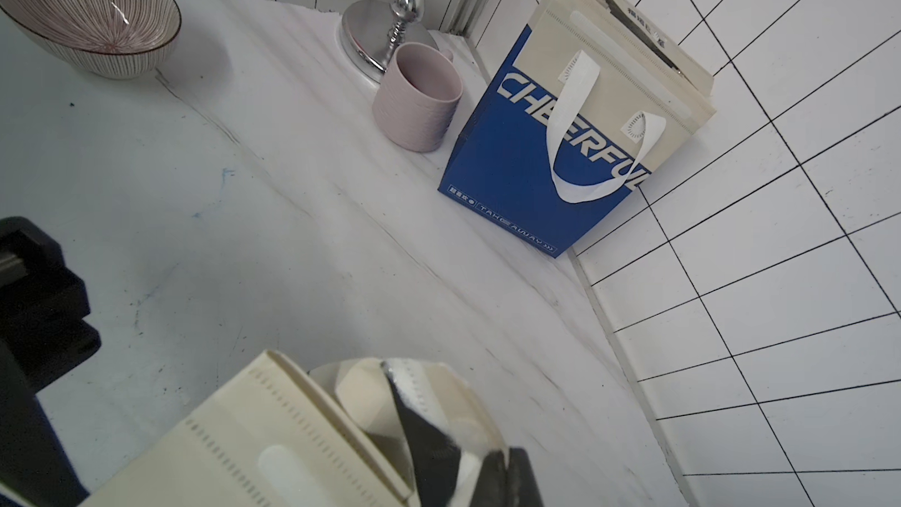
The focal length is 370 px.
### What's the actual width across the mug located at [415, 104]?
Around 93 mm

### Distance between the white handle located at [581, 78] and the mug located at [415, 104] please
Around 205 mm

